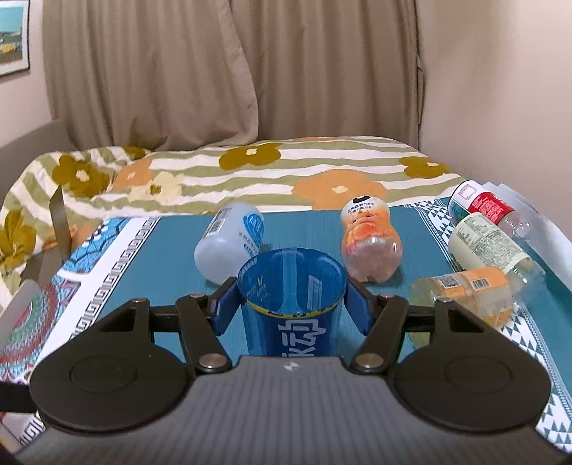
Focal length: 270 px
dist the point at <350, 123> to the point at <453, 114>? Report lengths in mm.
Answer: 567 mm
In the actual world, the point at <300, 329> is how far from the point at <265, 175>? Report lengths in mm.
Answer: 826 mm
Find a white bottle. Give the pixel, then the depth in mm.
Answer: <230, 243>, 231 mm
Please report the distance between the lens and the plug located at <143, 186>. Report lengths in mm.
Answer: No plug in view, so I can't say.
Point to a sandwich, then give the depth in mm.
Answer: I can't tell, because I don't see any sandwich.
